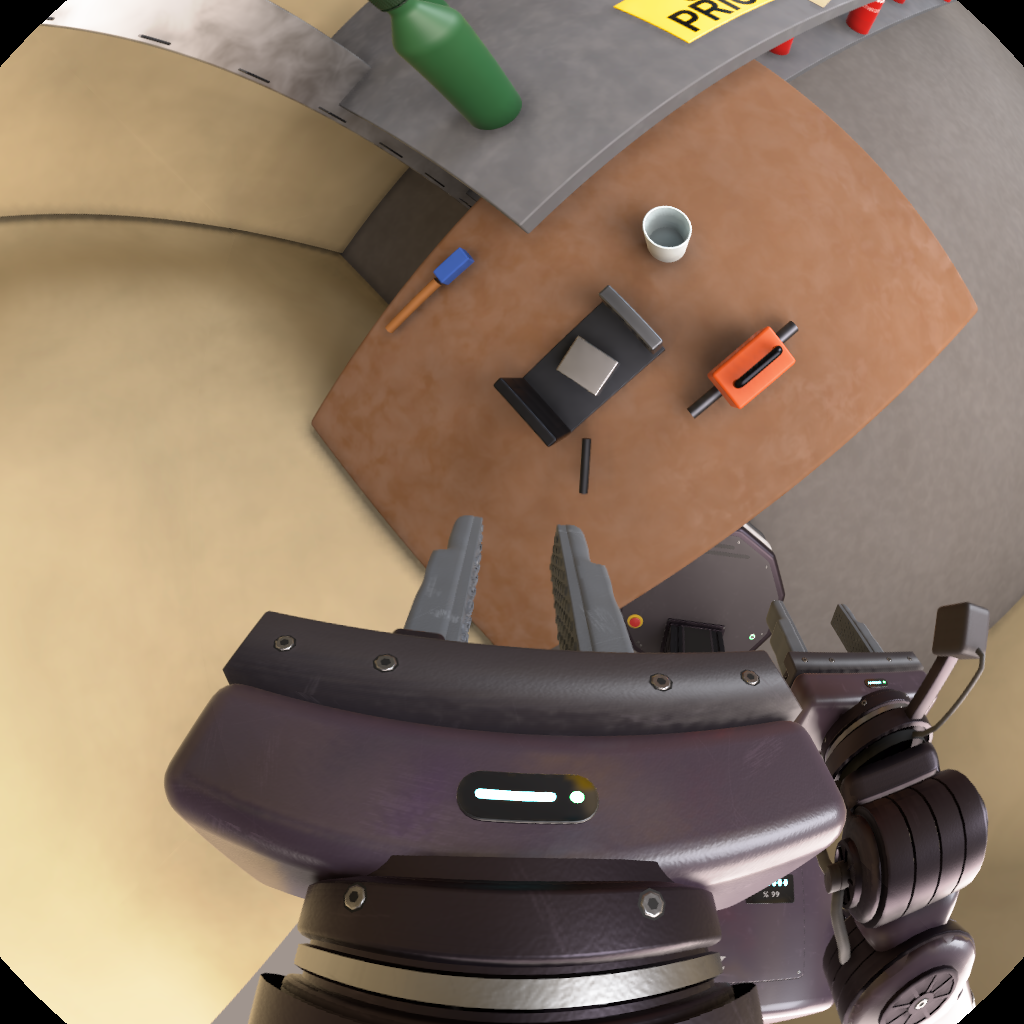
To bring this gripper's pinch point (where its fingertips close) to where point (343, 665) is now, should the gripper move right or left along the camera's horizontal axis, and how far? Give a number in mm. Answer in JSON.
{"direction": "left", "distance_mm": 32}

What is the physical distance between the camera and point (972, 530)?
0.836m

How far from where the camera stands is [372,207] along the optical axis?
1.261 m

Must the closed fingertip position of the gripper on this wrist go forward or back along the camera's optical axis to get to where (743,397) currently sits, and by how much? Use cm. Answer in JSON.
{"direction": "forward", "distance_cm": 21.4}

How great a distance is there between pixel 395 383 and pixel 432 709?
0.620 metres

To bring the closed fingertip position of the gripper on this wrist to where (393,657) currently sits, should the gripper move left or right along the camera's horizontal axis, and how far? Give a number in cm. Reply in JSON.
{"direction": "left", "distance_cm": 2.4}

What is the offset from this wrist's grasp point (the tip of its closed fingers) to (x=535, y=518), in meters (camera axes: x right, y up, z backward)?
(0.032, 0.003, -0.432)

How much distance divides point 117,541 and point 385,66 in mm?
800

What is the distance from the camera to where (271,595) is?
0.468m

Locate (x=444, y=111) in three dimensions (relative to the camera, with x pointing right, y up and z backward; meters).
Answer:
(-0.093, 0.551, -0.364)

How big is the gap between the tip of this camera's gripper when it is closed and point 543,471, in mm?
414

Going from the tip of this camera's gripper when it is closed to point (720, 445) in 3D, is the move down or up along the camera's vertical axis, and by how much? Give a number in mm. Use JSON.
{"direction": "up", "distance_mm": 98}

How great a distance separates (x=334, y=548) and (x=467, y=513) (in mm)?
218

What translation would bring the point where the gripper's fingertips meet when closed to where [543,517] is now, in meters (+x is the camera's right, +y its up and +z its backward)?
(0.043, 0.004, -0.428)

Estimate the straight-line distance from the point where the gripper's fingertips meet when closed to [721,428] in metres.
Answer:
0.420

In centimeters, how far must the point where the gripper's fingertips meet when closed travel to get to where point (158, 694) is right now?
43.1

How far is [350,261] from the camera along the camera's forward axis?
1.384 meters

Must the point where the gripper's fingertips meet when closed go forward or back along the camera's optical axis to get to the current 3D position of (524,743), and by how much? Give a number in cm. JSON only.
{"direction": "back", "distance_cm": 10.9}

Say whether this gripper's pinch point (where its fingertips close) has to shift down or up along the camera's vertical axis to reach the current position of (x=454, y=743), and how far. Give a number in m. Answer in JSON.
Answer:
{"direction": "down", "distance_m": 0.022}

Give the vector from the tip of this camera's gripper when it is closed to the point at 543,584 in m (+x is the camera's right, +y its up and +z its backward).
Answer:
(0.047, -0.100, -0.462)
